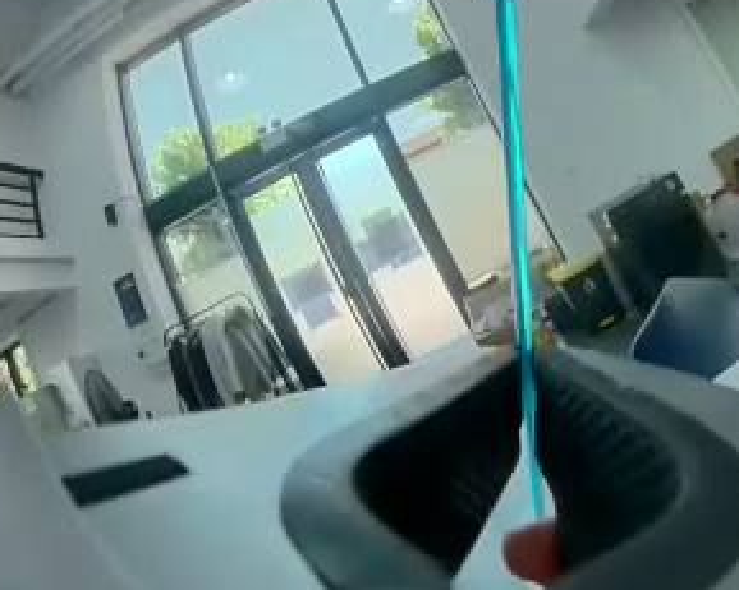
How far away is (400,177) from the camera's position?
334.8 centimetres

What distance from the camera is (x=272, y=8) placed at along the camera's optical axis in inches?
134.43

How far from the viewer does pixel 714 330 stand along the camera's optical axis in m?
0.573

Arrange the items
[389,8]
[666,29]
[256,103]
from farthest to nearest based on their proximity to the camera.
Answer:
[256,103] → [389,8] → [666,29]

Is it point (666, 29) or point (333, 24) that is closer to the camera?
point (666, 29)

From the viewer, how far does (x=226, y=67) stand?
3.613m

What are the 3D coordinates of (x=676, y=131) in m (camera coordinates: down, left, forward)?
(-1.277, -2.550, 2.351)

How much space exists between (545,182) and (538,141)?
0.357 meters

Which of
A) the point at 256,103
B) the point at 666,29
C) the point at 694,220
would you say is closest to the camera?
the point at 694,220

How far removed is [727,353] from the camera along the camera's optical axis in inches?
21.04

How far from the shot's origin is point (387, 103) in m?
3.239

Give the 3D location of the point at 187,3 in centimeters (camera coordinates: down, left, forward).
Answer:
(-265.6, 210.1, 334.2)

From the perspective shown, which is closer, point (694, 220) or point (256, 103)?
point (694, 220)

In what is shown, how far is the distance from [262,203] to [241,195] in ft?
0.756

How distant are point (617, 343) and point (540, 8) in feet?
9.552

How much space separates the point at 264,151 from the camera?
357.8 cm

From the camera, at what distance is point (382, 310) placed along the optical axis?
3557mm

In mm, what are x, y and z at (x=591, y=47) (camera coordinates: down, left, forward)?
(-2088, -1802, 2439)

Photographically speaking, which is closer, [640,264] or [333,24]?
[640,264]

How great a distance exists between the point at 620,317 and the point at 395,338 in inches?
74.47

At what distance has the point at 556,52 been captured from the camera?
254.8 centimetres

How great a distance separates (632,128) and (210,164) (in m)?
3.911

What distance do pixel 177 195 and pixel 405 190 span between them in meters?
2.258
